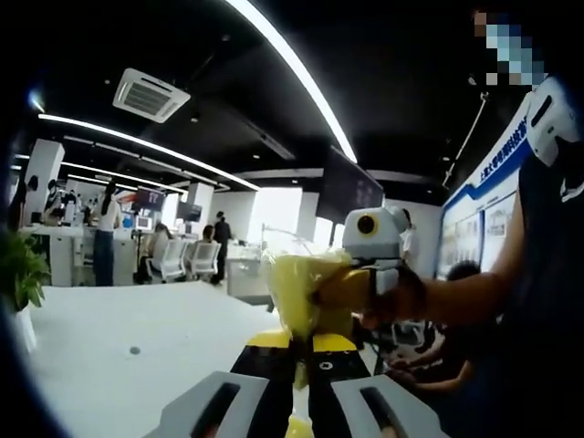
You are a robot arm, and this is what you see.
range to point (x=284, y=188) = 4508 mm
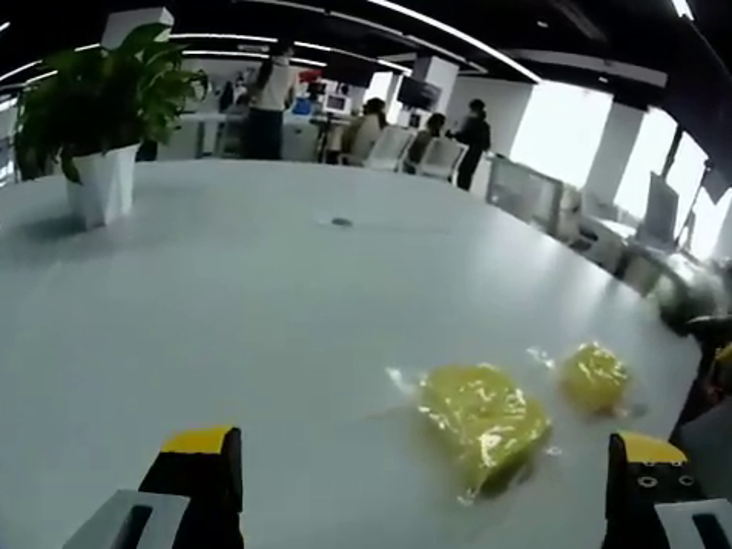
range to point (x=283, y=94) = 2325 mm
